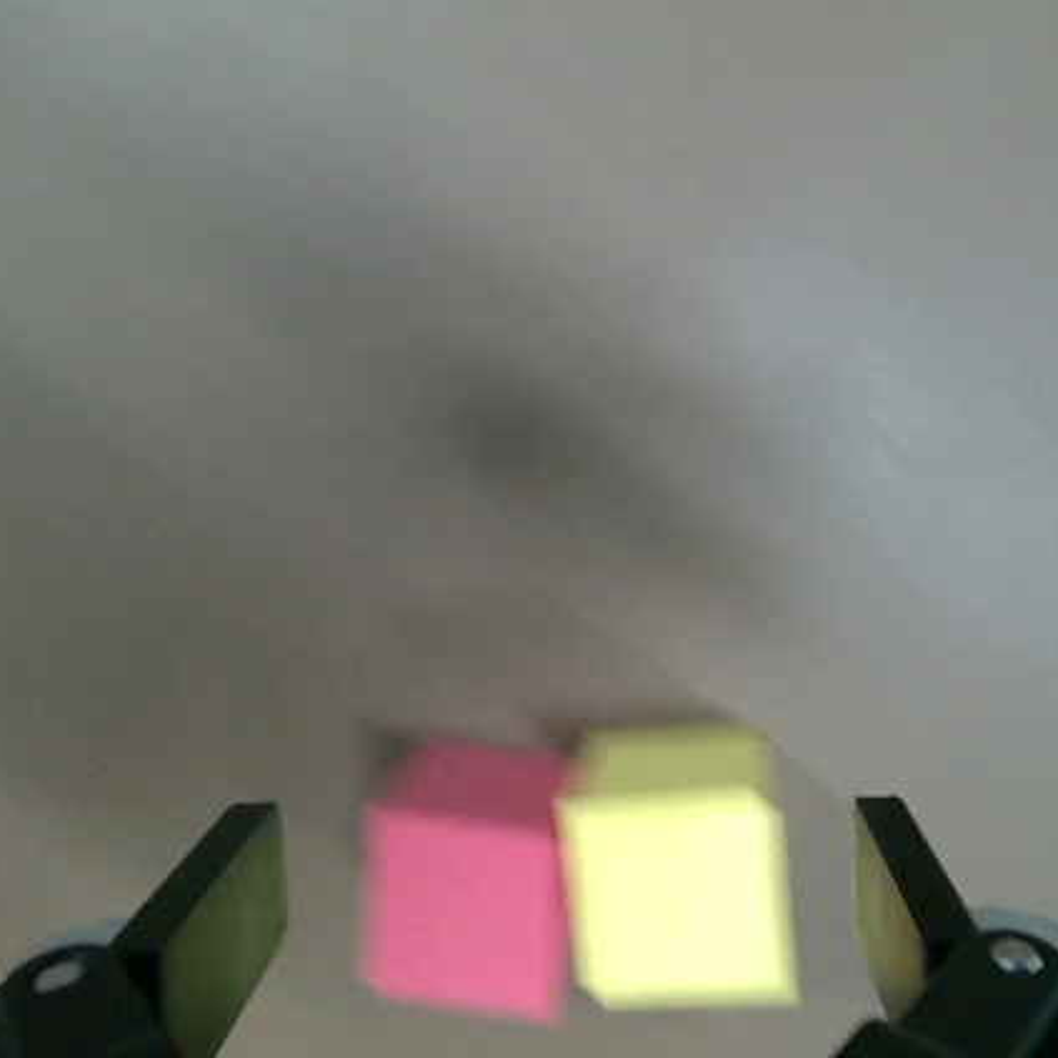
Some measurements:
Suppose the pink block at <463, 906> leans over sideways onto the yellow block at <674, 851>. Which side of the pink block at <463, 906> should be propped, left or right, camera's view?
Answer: Right
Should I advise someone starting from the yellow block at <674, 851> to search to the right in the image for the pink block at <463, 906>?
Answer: No
